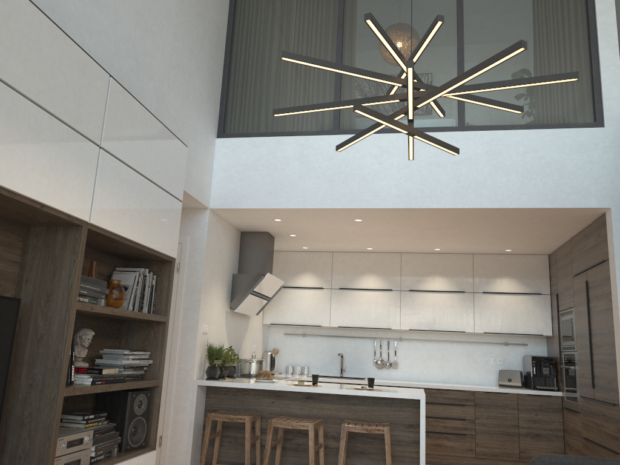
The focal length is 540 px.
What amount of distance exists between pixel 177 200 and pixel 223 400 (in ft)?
7.00

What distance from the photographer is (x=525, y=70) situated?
4.80 meters

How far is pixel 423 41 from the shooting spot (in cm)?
201

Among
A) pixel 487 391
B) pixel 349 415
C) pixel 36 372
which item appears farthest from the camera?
pixel 487 391

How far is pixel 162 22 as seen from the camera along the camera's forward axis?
4068mm

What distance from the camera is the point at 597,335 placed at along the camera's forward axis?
15.3ft

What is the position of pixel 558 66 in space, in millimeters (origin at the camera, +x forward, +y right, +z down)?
(4754, 2200, -1471)

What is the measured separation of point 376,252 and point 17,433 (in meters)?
4.88

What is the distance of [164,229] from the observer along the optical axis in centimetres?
336

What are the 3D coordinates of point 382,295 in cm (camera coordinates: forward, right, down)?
(661, 89, 77)

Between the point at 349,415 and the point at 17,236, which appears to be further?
the point at 349,415

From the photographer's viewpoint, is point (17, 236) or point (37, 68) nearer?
point (37, 68)

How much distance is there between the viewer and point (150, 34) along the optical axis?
3884 mm

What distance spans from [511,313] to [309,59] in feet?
16.9

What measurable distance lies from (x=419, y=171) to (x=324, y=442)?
2.44 m

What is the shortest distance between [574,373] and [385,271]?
241cm

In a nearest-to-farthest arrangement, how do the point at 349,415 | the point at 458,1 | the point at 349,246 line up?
the point at 349,415 < the point at 458,1 < the point at 349,246

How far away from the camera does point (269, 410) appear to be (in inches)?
186

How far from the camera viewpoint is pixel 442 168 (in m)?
4.69

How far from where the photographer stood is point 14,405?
7.98 feet

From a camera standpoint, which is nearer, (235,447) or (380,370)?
(235,447)

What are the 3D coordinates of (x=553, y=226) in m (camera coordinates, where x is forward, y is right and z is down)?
(5.06, 2.29, -0.05)

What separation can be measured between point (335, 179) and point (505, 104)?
104 inches
